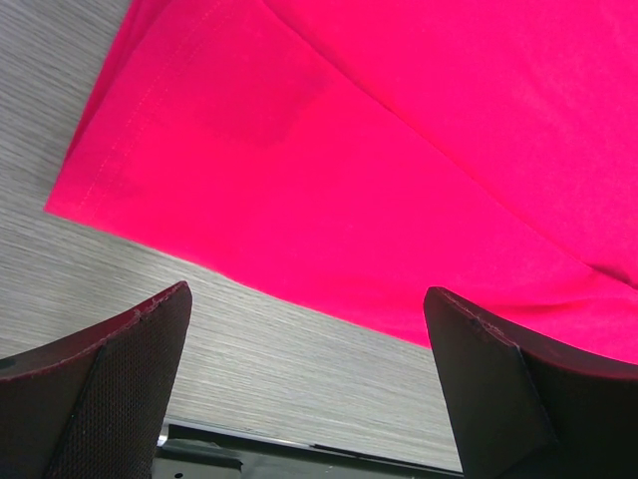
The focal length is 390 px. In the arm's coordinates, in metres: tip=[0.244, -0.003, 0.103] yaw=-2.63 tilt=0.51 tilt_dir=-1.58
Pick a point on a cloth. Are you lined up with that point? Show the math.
Cloth: at (349, 157)
Going straight down, the gripper lands at: (270, 208)
Gap right in the image: about 0.047 m
Gap up in the image: about 0.028 m
Image right, in the arm's axes = (cos(yaw), sin(yaw)) = (cos(-2.63), sin(-2.63)) = (-0.872, -0.490)
Image up, in the arm's axes = (-sin(yaw), cos(yaw)) = (0.490, -0.872)
Move = gap right * image right + gap up * image up = 0.047 * (-0.872, -0.490) + 0.028 * (0.490, -0.872) = (-0.027, -0.047) m
Goal = tip + move = (0.244, -0.003) + (-0.027, -0.047) = (0.217, -0.050) m
Distance to move = sqrt((-0.027)^2 + (-0.047)^2) = 0.054 m
Lined up (within 0.02 m)? 0.054 >= 0.02, so no
